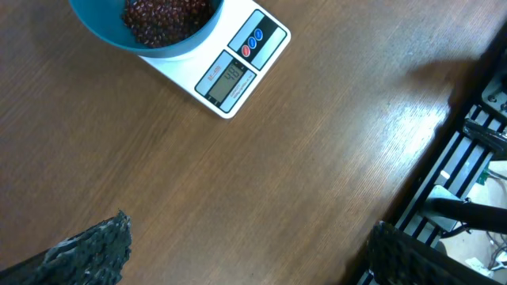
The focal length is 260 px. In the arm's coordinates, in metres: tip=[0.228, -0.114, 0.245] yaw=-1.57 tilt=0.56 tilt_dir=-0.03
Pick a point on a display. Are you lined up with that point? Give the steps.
Display: pixel (231, 76)
Going straight down, the gripper lands at: (249, 186)
Error right in the picture ≈ -0.026 m
Error up in the picture ≈ 0.147 m
Picture right, in the arm's axes = (cos(yaw), sin(yaw)) = (cos(-1.57), sin(-1.57)) = (0.001, -1.000)
Picture up, in the arm's axes = (-sin(yaw), cos(yaw)) = (1.000, 0.001)
Move = error right × picture right + error up × picture up = -0.026 × (0.001, -1.000) + 0.147 × (1.000, 0.001) = (0.147, 0.026) m
Goal = tip + move = (0.228, -0.114) + (0.147, 0.026) = (0.375, -0.088) m
Length of the move = √(0.147² + 0.026²) = 0.149 m
Lined up (within 0.02 m)? 0.149 ≥ 0.02, so no
